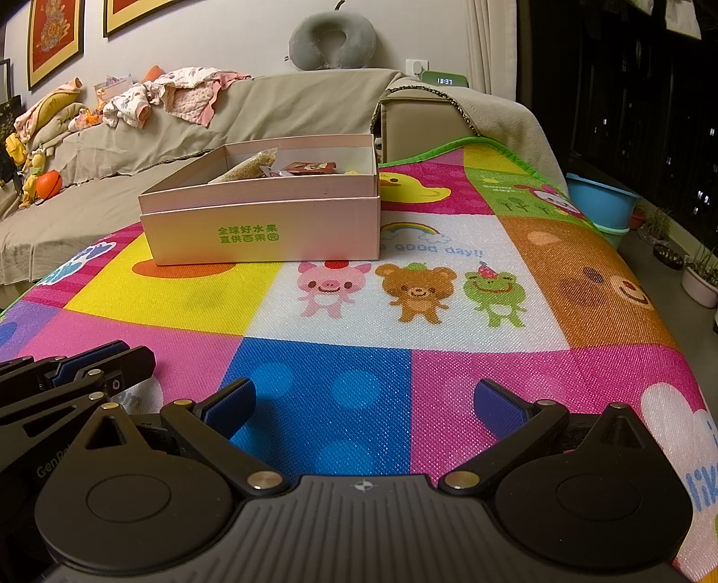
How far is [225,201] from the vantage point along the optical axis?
23.0 cm

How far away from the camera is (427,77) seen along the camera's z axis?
91.4cm

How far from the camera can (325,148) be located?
388mm

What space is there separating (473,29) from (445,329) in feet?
3.212

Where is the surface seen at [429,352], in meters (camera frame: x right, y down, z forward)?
(0.036, 0.029, 0.182)

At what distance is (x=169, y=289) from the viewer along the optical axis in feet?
0.769

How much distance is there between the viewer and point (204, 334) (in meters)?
0.193

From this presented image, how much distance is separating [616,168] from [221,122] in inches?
116.47

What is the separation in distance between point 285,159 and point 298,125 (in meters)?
0.772

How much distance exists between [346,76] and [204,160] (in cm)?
86.2

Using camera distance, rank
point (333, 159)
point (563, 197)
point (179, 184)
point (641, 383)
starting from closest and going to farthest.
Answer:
point (641, 383) < point (179, 184) < point (333, 159) < point (563, 197)

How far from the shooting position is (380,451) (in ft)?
0.439

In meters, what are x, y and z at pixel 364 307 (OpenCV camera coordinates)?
(0.000, 0.004, 0.214)

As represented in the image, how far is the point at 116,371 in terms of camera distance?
0.392 ft

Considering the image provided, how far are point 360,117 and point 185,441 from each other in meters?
1.134

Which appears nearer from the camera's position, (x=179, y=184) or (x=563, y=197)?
(x=179, y=184)

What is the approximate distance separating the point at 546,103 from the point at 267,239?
0.878 metres

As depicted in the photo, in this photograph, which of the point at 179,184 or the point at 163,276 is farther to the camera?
the point at 179,184

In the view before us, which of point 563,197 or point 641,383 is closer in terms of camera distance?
point 641,383

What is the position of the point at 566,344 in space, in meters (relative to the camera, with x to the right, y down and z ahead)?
(0.124, 0.026, 0.177)

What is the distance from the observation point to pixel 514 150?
1.538 feet

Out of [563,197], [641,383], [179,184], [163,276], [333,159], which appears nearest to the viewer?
[641,383]

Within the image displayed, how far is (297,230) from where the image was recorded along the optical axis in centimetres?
24.4
